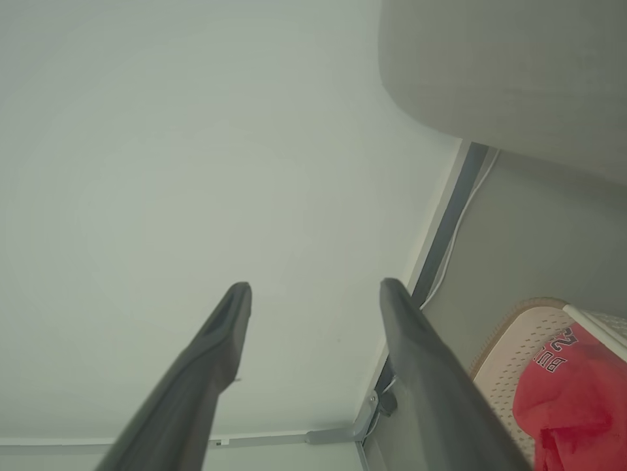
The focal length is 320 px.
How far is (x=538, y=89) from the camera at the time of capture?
0.194 m

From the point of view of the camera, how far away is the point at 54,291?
62.9 centimetres

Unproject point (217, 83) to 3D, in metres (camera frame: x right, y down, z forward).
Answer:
(-0.160, -0.251, 0.550)

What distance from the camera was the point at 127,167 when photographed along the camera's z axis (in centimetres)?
57.0

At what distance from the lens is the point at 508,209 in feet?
2.054

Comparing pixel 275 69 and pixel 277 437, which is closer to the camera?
pixel 275 69

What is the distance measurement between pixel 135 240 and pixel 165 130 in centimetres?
22.2

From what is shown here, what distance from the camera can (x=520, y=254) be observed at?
584 millimetres

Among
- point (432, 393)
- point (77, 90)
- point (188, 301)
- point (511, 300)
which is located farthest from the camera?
point (188, 301)

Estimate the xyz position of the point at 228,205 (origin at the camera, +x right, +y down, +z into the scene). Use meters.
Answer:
(-0.169, -0.060, 0.640)

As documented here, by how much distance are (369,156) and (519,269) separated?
35.3 cm

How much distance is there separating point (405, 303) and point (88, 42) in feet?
2.021

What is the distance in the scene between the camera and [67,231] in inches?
23.20

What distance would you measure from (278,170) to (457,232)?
44.3cm

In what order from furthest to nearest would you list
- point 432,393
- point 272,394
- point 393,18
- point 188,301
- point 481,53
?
1. point 272,394
2. point 188,301
3. point 393,18
4. point 481,53
5. point 432,393

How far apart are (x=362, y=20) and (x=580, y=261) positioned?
20.40 inches

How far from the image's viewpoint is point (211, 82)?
1.798 ft

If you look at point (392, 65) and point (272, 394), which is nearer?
point (392, 65)

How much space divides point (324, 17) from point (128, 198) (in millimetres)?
460

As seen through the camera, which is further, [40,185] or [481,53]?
[40,185]

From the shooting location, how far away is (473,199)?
72.3 cm

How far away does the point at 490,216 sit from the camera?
0.667 metres

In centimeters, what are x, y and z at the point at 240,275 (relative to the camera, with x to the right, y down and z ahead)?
(-16.5, 9.0, 71.2)
